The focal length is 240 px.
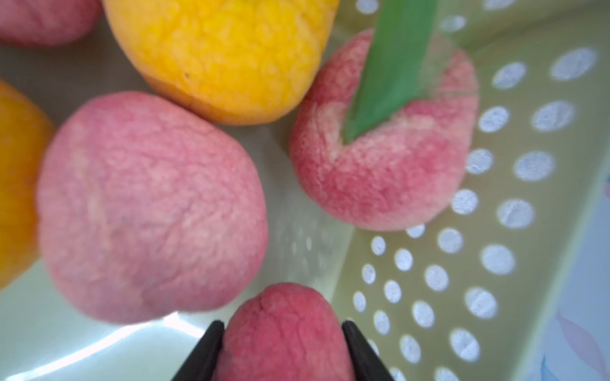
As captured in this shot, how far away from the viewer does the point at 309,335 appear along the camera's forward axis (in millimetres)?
73

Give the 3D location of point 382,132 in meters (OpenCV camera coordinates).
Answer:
(0.021, -0.015, 0.068)

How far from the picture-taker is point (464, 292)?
0.294ft

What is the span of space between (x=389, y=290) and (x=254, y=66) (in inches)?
4.05

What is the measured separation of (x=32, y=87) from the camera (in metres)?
0.078

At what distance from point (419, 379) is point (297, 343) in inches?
2.30

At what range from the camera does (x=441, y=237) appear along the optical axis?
0.100 meters

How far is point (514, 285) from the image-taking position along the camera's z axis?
81 mm

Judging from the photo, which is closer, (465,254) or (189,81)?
(189,81)

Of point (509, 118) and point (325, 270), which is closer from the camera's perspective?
point (509, 118)

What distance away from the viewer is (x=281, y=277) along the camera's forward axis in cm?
13.5

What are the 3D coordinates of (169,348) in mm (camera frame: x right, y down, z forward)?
(-70, 76, 115)

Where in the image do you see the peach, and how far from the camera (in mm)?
(283, 354), 68 mm

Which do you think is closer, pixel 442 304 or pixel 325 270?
pixel 442 304

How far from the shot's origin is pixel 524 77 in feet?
0.288

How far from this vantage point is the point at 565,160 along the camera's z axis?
7.8 cm

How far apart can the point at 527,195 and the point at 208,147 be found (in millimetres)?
99

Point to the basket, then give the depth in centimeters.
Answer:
[512,206], 8.5 centimeters
